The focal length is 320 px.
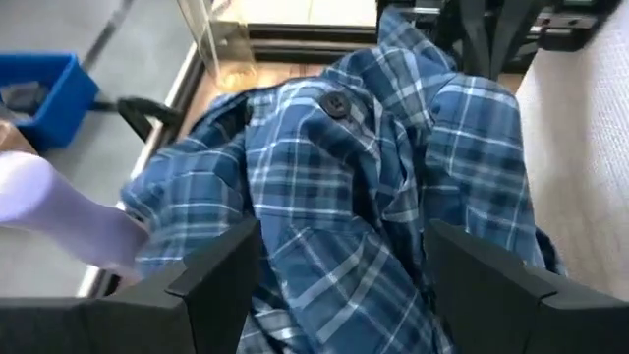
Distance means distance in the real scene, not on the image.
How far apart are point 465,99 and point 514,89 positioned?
310 mm

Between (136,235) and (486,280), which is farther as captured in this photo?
(136,235)

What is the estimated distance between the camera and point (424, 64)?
226 mm

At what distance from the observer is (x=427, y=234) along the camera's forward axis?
0.340 ft

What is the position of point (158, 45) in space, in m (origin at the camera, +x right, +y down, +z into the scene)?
(-0.923, -0.783, 1.844)

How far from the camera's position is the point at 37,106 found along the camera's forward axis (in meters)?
1.553

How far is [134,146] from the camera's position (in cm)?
148.6

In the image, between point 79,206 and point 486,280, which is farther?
point 79,206

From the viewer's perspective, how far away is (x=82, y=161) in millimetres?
1464

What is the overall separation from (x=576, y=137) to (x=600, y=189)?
58 millimetres

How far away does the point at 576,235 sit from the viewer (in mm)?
287

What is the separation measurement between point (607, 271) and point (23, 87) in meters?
2.300

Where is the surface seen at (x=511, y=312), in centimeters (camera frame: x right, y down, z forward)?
(4.0, 2.7, 6.4)

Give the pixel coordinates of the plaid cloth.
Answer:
(364, 168)

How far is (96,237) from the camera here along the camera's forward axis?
25.6cm

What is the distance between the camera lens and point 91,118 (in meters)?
1.594

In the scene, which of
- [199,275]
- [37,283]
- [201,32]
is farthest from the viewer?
[37,283]

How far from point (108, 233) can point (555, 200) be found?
42.2cm
